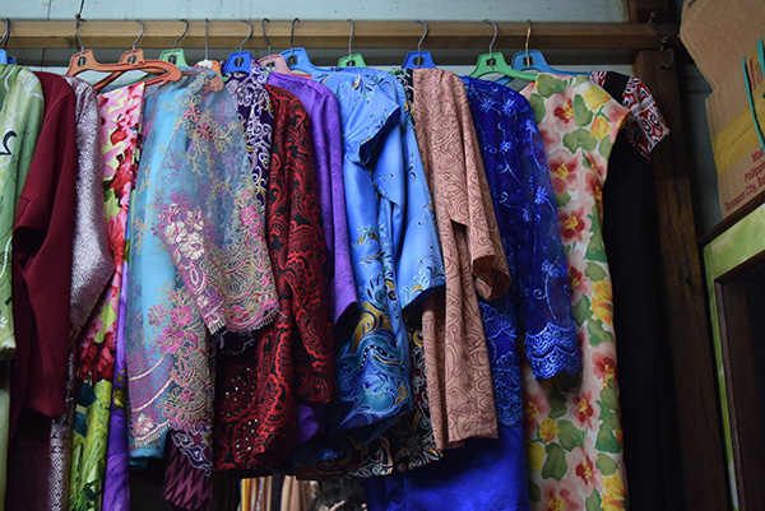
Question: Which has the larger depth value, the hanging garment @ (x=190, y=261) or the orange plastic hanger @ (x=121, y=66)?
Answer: the orange plastic hanger

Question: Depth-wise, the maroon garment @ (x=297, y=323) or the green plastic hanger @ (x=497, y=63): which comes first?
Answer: the maroon garment

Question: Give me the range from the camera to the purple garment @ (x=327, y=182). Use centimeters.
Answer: approximately 289 centimeters

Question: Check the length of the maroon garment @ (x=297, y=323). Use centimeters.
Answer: approximately 76 centimeters

